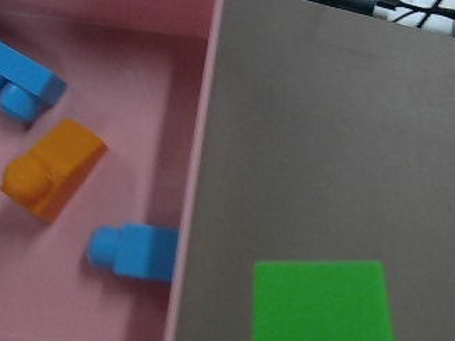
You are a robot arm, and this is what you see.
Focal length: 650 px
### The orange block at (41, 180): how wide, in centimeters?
3.9 cm.

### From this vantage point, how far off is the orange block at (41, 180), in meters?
0.397 m.

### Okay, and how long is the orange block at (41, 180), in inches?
2.5 in.

